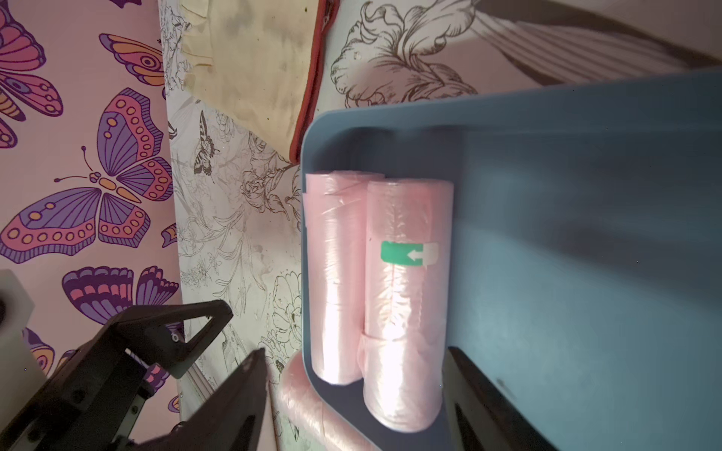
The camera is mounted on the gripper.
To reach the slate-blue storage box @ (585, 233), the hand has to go right.
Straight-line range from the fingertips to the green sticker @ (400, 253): 4.9 centimetres.
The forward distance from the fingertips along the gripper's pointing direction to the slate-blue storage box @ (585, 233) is 3.6 centimetres.
